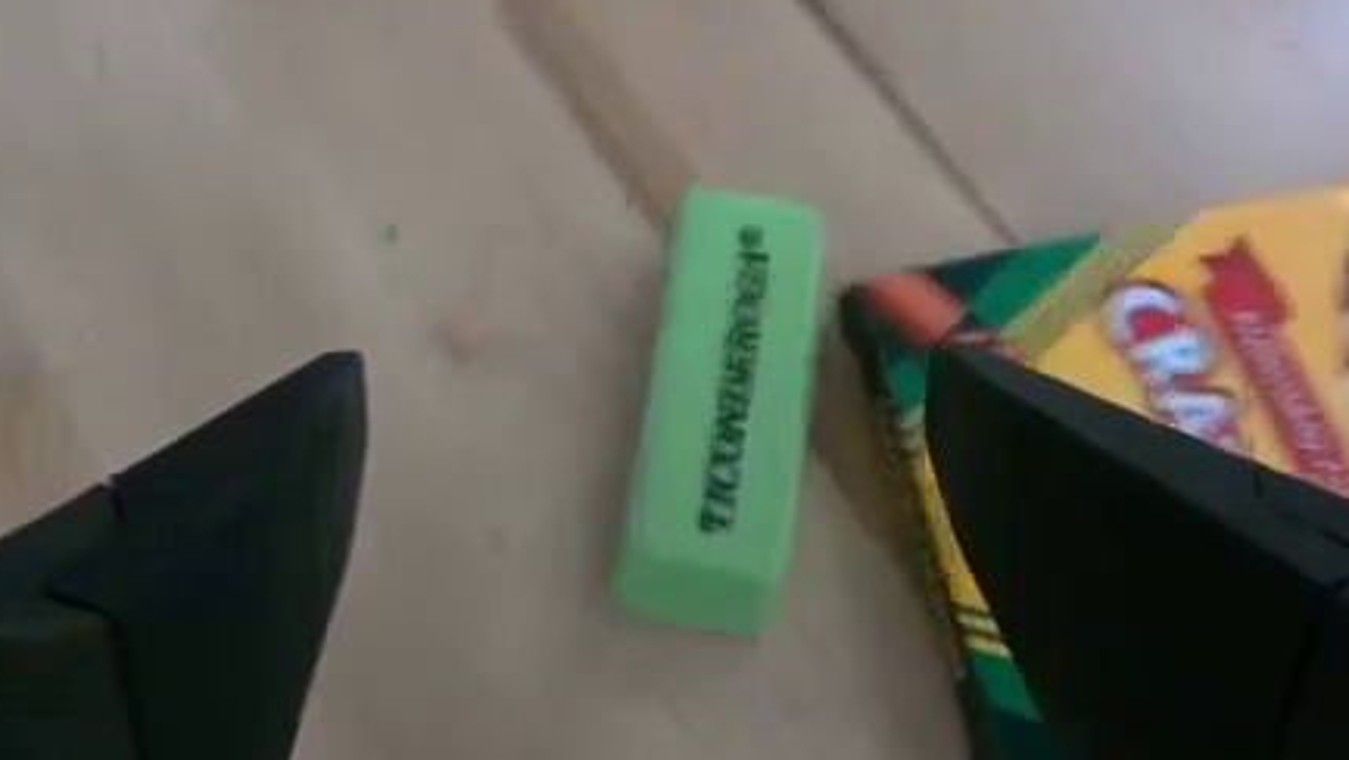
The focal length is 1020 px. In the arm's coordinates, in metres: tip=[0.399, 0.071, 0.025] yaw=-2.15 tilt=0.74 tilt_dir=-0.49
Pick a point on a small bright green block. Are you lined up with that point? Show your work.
Small bright green block: pixel (718, 415)
Where the gripper would land if it went straight down: (664, 447)
Error right in the picture ~ 0.007 m
Error up in the picture ~ 0.004 m
Picture right, in the arm's axes = (cos(yaw), sin(yaw)) = (cos(-2.15), sin(-2.15)) = (-0.547, -0.837)
Picture up, in the arm's axes = (-sin(yaw), cos(yaw)) = (0.837, -0.547)
Move = error right * picture right + error up * picture up = 0.007 * (-0.547, -0.837) + 0.004 * (0.837, -0.547) = (0.000, -0.008) m
New position = tip + move = (0.399, 0.071) + (0.000, -0.008) = (0.399, 0.063) m
Length of the move = sqrt(0.000**2 + (-0.008)**2) = 0.008 m
Lined up (within 0.02 m)? 0.008 < 0.02, so yes
